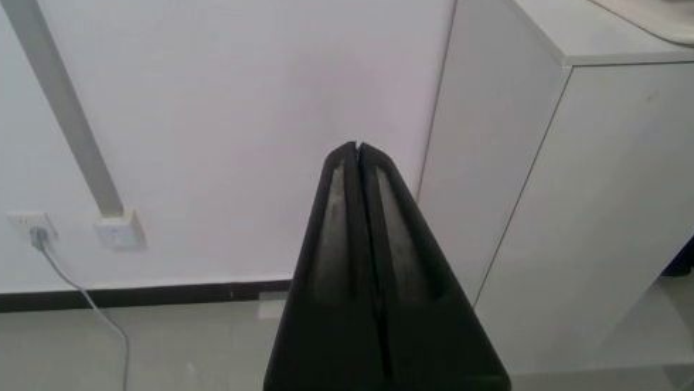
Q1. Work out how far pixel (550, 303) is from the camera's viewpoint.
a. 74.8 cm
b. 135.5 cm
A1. a

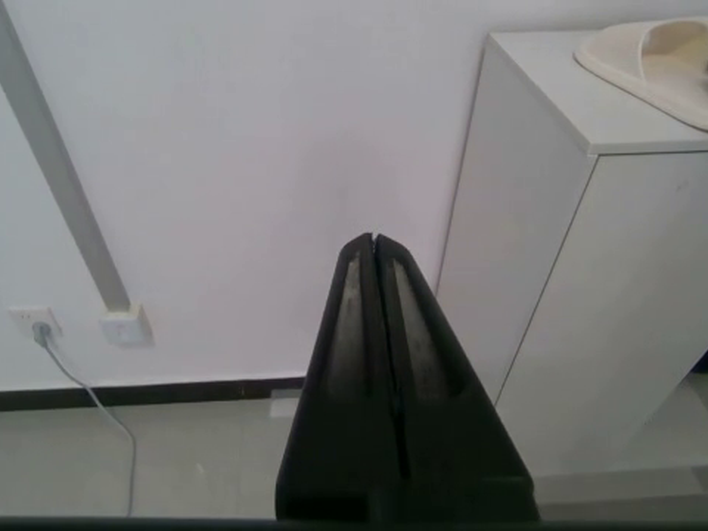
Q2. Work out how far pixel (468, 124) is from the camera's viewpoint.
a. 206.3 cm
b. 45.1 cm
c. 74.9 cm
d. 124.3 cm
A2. c

